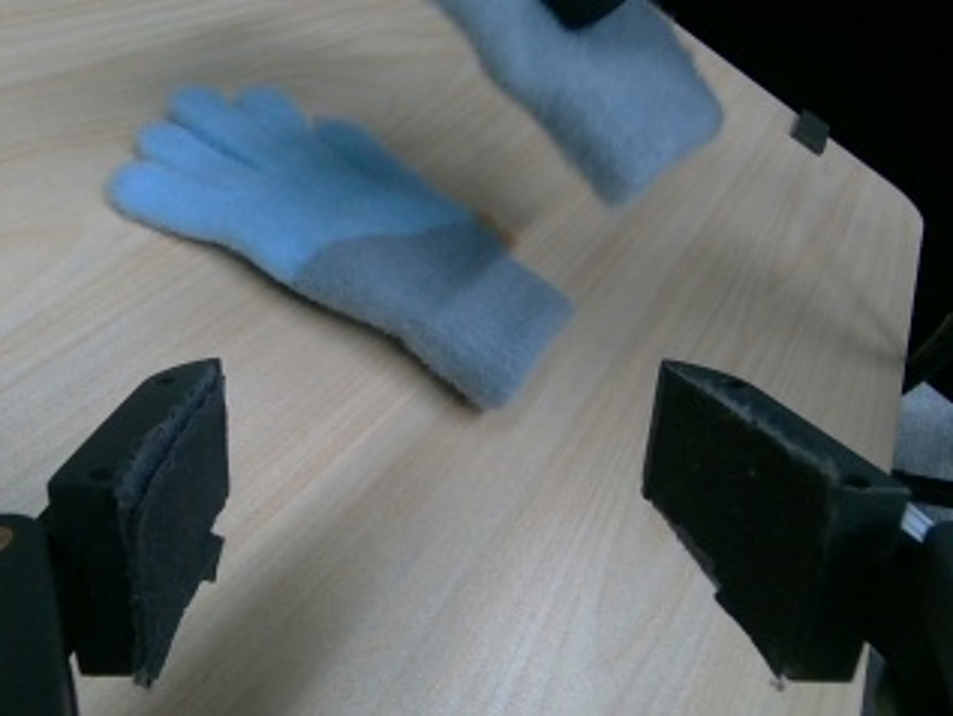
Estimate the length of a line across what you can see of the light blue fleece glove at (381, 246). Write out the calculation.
Actual size: about 13.3 cm
Edge pixels: (155, 124), (552, 338)
Size in pixels = sqrt((552 - 155)^2 + (338 - 124)^2) = 451 px
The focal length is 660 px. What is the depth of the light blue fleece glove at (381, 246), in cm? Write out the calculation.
Depth = focal length * actual size / size in pixels = 660 * 13.3 / 451 = 19.5 cm
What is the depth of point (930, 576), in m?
0.061
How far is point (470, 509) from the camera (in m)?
0.165
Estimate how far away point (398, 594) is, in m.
0.146
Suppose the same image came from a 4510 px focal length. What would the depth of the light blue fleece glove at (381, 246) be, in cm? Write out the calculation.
Depth = focal length * actual size / size in pixels = 4510 * 13.3 / 451 = 133.0 cm
